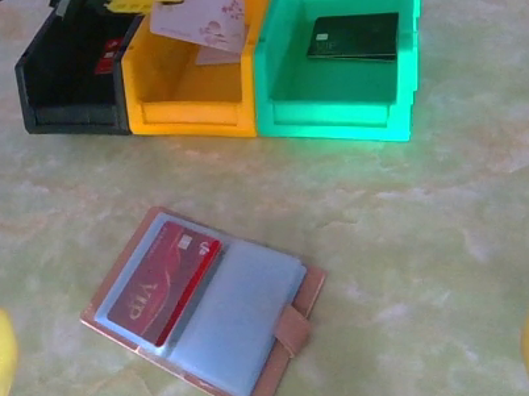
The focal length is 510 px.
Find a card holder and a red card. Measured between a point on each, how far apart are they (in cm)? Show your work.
Card holder: at (245, 326), depth ≈ 34.0 cm
Red card: at (148, 307), depth ≈ 37.1 cm
Offset in the image plane ≈ 7.2 cm
Depth offset = 37.1 - 34.0 = 3.1 cm
Distance = √(offset in the image plane² + depth offset²) = √(7.2² + 3.1²) = 7.8 cm
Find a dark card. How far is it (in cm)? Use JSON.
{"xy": [365, 37], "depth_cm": 49.0}
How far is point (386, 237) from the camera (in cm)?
36.9
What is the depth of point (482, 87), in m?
0.429
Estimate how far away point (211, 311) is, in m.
0.354
